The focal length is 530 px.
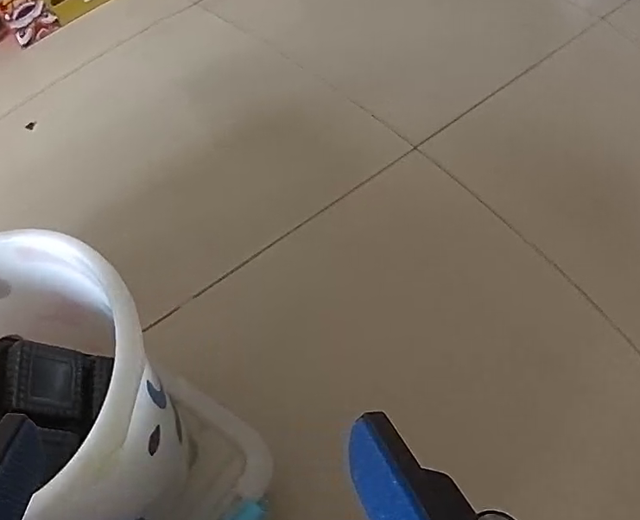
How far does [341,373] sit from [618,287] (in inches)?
14.07

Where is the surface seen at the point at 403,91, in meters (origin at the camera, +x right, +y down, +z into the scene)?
(0.134, -0.252, 0.775)

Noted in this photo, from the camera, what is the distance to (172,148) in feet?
2.433

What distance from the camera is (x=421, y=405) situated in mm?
520

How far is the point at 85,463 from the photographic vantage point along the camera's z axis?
0.672ft

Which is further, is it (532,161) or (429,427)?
(532,161)

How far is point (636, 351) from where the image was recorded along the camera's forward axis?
534 mm

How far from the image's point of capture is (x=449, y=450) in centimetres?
49.4

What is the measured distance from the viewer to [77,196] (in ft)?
2.312

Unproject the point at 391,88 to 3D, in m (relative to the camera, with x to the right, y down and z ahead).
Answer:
(0.117, -0.257, 0.780)

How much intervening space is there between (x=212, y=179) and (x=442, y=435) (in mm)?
436

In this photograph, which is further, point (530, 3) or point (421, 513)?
point (530, 3)

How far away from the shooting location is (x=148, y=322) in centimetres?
58.5

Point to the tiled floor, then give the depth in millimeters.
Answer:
(496, 195), 658 millimeters

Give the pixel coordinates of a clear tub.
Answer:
[237,454]

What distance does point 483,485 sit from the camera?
47.3cm

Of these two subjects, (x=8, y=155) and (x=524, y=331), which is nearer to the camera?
(x=524, y=331)

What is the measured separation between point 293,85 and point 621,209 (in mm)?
516

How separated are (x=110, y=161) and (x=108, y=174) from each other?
27 mm
